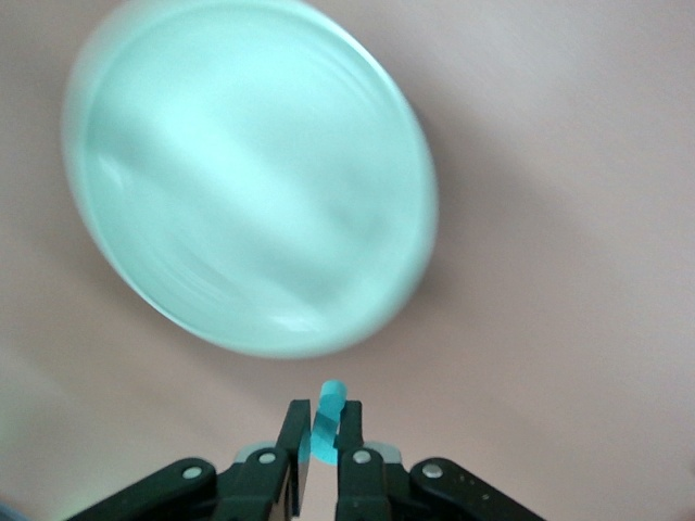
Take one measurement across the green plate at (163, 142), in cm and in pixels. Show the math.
Actual size ≈ 22.8 cm
Edge pixels: (68, 179), (434, 179)
Apparent size = 434 − 68 = 366 px
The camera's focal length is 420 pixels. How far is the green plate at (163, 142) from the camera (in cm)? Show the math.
Depth = focal length × actual size / apparent size = 420 × 22.8 / 366 = 26.2 cm
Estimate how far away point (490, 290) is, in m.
0.256
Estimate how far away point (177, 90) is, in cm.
22.6
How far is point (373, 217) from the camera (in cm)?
23.9
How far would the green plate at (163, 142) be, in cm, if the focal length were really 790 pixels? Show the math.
Depth = focal length × actual size / apparent size = 790 × 22.8 / 366 = 49.2 cm
